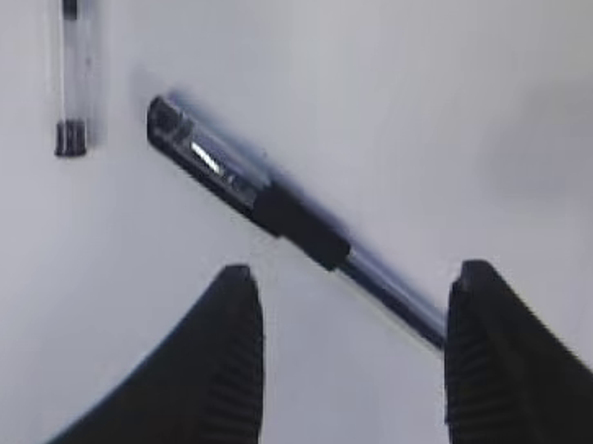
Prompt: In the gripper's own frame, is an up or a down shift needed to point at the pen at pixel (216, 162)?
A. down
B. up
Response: A.

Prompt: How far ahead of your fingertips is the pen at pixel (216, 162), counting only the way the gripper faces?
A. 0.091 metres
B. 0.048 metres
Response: A.

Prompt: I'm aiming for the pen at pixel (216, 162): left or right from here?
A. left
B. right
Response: A.

